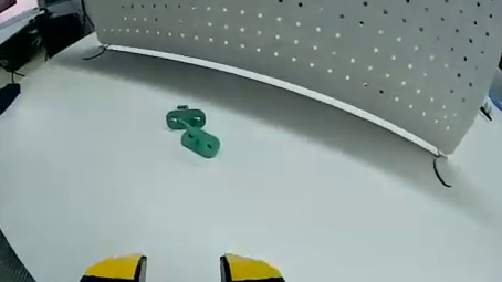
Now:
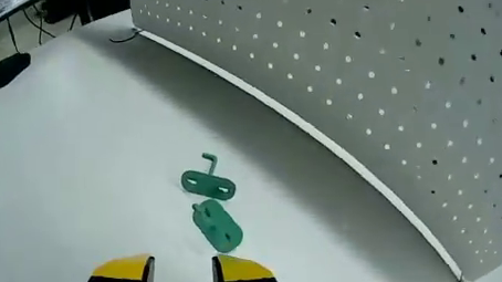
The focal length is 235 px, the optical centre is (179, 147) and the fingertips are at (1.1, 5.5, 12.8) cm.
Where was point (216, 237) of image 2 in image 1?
[200, 147]
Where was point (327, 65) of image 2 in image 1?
[267, 28]
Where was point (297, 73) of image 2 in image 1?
[248, 42]
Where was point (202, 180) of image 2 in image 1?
[182, 115]
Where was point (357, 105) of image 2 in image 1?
[296, 48]
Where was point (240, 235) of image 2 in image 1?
[218, 142]
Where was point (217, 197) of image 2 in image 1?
[195, 126]
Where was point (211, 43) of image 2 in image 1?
[175, 39]
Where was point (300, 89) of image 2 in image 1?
[251, 52]
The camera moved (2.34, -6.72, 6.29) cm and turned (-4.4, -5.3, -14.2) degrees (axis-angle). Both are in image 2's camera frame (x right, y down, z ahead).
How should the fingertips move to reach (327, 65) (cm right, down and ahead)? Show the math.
Same point in image 1: (267, 28)
Lens distortion: too large to triangulate
Depth by eye ≈ 18.0 cm
Right of the camera ≈ 14.0 cm
Down from the camera ≈ -7.7 cm
From the fingertips = (right, down, depth) - fingertips = (14.0, -7.7, 18.0) - (1.1, 5.5, 12.8) = (12.9, -13.2, 5.2) cm
If I closed now, would that point be between the fingertips? no
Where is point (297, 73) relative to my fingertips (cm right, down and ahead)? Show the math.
Same point in image 1: (248, 42)
Lens distortion: too large to triangulate
Depth by eye ≈ 21.2 cm
Right of the camera ≈ 12.2 cm
Down from the camera ≈ -7.6 cm
From the fingertips = (right, down, depth) - fingertips = (12.2, -7.6, 21.2) - (1.1, 5.5, 12.8) = (11.1, -13.1, 8.4) cm
If I closed now, would that point be between the fingertips? no
